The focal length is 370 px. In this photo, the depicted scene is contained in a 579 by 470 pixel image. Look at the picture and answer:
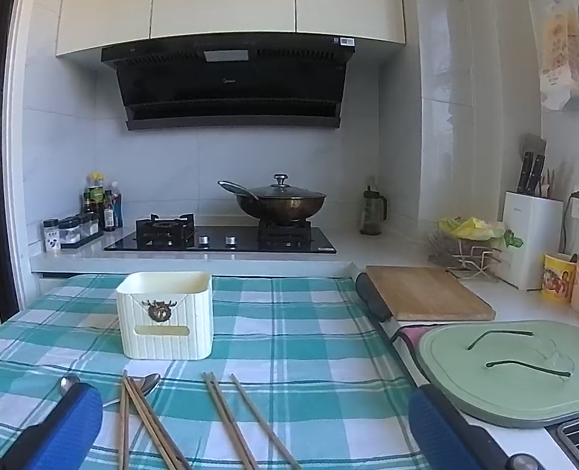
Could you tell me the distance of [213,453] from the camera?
388 mm

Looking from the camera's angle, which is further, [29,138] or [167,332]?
[29,138]

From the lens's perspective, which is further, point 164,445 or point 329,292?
point 329,292

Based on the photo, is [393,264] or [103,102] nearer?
[393,264]

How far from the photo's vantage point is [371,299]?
80.4 centimetres

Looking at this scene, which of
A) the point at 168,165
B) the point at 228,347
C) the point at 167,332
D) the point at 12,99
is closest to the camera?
the point at 167,332

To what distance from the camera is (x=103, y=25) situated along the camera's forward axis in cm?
108.1

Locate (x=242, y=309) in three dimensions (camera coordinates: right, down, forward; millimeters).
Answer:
(-107, 172, 843)

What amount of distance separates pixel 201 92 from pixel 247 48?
0.948ft

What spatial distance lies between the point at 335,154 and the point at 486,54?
80.1cm

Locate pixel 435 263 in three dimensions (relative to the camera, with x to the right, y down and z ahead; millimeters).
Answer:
(447, 79, 1075)

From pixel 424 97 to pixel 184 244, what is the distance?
36.86 inches

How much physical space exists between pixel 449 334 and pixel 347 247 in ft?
2.32

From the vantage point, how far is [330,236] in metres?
1.44

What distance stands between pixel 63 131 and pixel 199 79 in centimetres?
56.9

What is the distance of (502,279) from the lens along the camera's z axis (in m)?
0.93

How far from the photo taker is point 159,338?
1.947 ft

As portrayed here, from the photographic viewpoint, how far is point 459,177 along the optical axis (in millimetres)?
1132

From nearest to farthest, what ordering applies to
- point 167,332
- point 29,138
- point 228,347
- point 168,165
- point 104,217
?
1. point 167,332
2. point 228,347
3. point 29,138
4. point 104,217
5. point 168,165

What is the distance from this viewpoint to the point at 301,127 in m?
1.57

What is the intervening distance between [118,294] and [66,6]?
1.24 meters

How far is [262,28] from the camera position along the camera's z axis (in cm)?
112.8

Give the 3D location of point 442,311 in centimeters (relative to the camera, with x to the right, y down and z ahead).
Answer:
(29.5, 14.0, 66.2)
